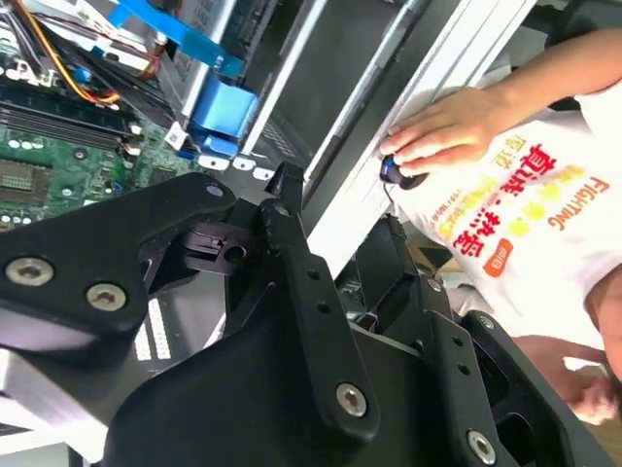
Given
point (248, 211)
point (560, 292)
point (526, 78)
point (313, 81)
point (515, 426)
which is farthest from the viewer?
point (560, 292)

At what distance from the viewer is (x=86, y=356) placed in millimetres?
61

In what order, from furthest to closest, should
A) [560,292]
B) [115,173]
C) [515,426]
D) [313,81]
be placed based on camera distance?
1. [560,292]
2. [115,173]
3. [313,81]
4. [515,426]

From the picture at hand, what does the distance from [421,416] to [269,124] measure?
26.4cm

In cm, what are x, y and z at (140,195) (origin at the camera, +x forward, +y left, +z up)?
(8.9, 3.9, 0.9)

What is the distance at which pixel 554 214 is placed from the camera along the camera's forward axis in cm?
64.3

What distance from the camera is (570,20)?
0.575m

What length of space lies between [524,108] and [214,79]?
0.458 meters

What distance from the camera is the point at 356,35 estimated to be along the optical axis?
24.0 centimetres

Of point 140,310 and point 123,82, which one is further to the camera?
point 123,82

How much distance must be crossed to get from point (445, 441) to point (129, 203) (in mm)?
78

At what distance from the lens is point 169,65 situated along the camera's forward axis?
0.776 ft

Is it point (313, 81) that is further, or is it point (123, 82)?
point (313, 81)

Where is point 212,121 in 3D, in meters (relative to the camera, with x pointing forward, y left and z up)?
(0.202, 0.051, 0.058)

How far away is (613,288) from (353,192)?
0.430 meters

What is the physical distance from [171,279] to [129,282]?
0.104 ft

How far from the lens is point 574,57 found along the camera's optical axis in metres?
0.524

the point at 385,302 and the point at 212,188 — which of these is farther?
the point at 385,302

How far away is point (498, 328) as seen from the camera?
0.113m

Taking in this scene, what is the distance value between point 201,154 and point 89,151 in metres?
0.172

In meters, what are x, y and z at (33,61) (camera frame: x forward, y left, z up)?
(0.229, 0.165, 0.102)

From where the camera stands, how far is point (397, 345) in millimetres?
90

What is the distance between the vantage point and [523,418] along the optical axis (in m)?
0.091
